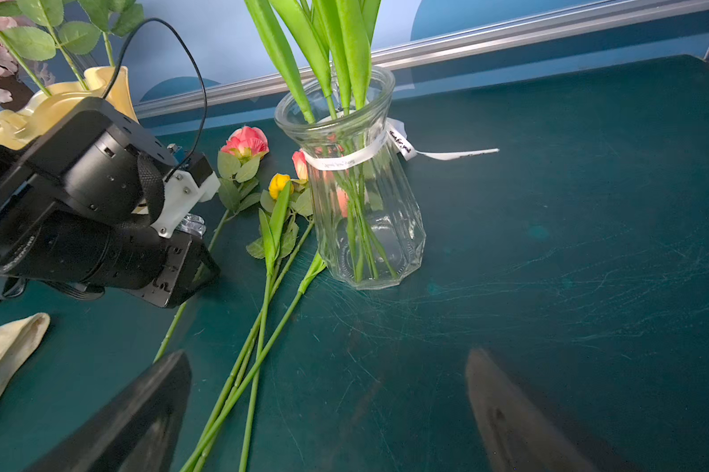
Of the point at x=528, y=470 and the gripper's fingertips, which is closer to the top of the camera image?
The gripper's fingertips.

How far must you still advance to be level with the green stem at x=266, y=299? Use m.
~0.190 metres.

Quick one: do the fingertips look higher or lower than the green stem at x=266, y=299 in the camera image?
Lower.

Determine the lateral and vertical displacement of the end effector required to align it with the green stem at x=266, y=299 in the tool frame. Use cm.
6.3 centimetres to the left, 14.9 centimetres down.

